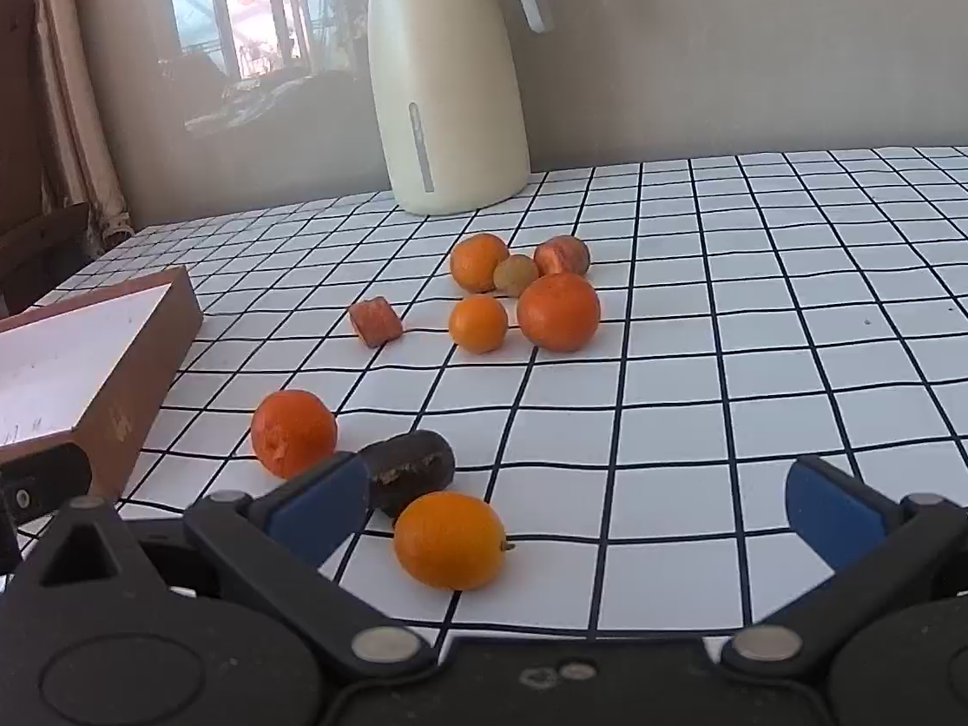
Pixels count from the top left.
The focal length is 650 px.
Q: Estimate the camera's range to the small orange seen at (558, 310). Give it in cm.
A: 31.4 centimeters.
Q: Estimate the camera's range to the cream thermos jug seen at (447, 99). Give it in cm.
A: 51.1 centimeters.
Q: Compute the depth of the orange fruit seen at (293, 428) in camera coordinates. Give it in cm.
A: 24.4 centimeters.
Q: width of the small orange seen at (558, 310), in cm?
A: 4.1 centimeters.
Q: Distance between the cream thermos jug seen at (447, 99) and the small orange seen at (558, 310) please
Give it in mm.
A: 281 millimeters.
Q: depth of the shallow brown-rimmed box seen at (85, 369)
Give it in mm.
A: 369 millimeters.
